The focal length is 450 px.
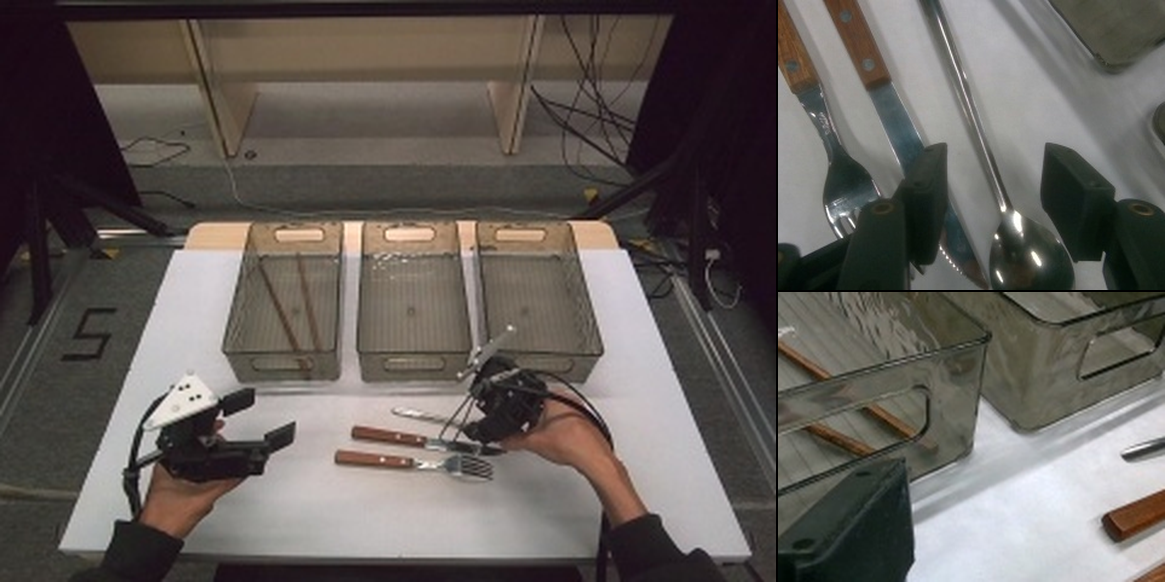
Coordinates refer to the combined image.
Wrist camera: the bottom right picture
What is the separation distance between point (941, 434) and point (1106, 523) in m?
0.094

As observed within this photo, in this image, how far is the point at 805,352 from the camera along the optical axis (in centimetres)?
30.9

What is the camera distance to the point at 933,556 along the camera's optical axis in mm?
205

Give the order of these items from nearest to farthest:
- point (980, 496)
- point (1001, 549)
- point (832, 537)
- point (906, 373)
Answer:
1. point (832, 537)
2. point (906, 373)
3. point (1001, 549)
4. point (980, 496)

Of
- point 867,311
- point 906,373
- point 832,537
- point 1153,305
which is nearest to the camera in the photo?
point 832,537

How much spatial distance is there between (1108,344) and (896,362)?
9.10 inches

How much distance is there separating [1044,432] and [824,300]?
20.2 cm

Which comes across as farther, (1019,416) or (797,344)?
(797,344)

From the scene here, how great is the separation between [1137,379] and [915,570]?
20.7 cm

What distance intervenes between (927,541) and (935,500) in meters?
0.025

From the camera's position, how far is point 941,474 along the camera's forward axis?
9.57 inches

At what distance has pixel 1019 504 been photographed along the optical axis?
23.1 centimetres

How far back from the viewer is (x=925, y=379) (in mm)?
194

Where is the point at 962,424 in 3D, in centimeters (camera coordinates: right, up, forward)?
(-0.4, 0.6, 23.1)

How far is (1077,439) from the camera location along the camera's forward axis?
272mm

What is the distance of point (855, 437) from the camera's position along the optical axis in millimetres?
256

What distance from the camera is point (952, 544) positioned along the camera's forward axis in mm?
211

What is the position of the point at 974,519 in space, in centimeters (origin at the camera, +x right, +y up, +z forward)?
(0.2, -4.1, 22.2)

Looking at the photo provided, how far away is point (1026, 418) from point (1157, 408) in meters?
0.109

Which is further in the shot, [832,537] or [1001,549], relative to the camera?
[1001,549]

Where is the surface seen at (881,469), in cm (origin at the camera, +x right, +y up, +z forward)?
(-1.8, -0.7, 9.4)

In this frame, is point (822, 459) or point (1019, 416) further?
point (1019, 416)

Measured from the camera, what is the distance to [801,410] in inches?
6.63
